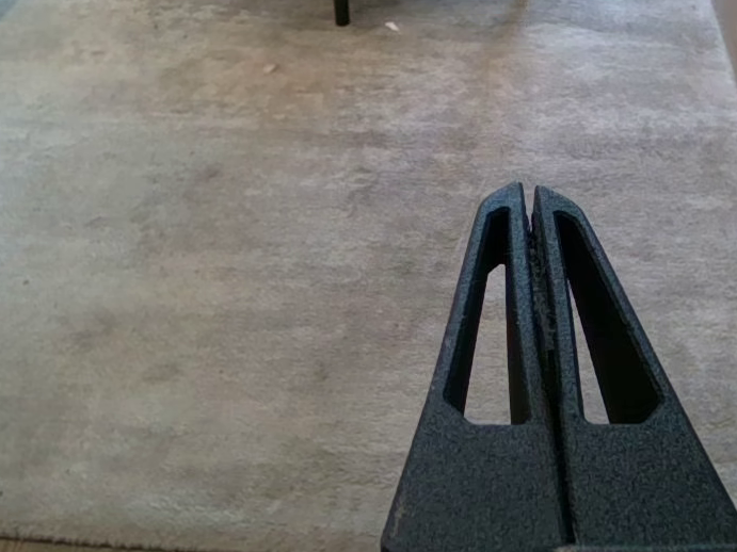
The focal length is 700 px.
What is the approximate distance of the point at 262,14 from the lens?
141.3 centimetres

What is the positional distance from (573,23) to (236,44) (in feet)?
2.167

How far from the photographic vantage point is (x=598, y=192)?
3.307 ft

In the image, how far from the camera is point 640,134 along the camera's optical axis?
1.082 meters

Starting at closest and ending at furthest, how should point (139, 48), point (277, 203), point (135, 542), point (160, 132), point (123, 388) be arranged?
1. point (135, 542)
2. point (123, 388)
3. point (277, 203)
4. point (160, 132)
5. point (139, 48)

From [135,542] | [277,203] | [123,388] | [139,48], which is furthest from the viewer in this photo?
[139,48]

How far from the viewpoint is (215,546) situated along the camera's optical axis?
772 mm

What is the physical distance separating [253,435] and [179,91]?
2.310 feet

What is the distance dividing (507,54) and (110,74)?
73.3cm

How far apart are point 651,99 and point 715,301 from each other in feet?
1.437

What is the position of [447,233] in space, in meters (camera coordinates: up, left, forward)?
(0.061, -0.117, 0.994)

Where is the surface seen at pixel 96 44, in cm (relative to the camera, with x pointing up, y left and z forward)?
(45.0, 51.9, 139.2)

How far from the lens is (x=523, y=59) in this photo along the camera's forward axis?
48.79 inches

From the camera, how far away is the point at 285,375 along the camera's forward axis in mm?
884

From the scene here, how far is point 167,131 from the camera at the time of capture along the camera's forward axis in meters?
1.202

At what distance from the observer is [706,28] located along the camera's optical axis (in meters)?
1.251

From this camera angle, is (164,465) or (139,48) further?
(139,48)

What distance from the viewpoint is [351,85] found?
1.236 metres

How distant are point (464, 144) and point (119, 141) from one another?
573mm

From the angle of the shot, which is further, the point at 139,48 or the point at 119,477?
the point at 139,48

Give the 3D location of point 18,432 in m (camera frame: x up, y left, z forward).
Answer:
(-0.183, 0.406, 0.880)

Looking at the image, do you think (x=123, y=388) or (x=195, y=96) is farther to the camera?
(x=195, y=96)

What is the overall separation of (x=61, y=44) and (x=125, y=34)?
0.389 ft
